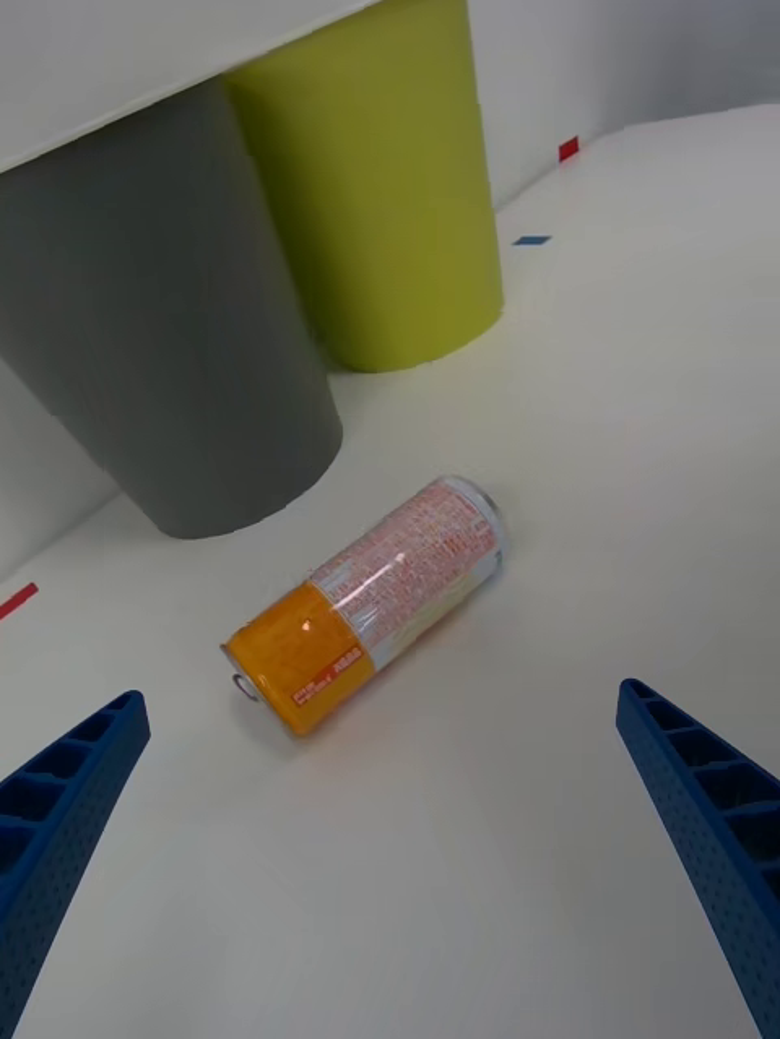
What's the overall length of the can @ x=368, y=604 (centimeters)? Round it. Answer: 13 cm.
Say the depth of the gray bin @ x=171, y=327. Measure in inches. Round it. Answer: 13 in.
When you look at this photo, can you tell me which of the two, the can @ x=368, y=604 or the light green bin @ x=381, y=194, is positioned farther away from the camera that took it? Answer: The light green bin.
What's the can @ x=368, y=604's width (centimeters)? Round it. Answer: 5 cm.
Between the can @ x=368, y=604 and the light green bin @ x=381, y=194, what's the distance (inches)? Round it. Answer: 12 in.
